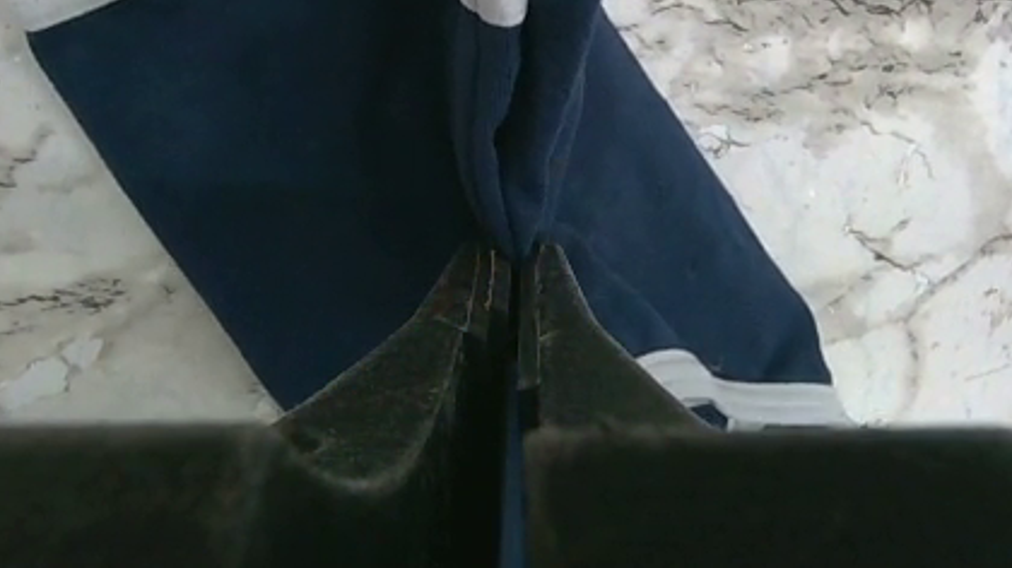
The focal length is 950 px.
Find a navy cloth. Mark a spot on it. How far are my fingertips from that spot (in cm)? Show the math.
Where the fingertips would meet: pixel (519, 270), depth ≈ 14.9 cm
Navy cloth: pixel (299, 104), depth ≈ 16.1 cm
Ahead = object depth − fingertip depth = 16.1 − 14.9 = 1.2 cm
Right of the fingertips ≈ -3.8 cm
Down from the fingertips ≈ -2.7 cm
Distance = √(ahead² + right² + down²) = √(1.2² + (-3.8)² + (-2.7)²) = 4.8 cm
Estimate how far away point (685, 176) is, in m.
0.196
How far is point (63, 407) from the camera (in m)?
0.170
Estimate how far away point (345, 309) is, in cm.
17.2
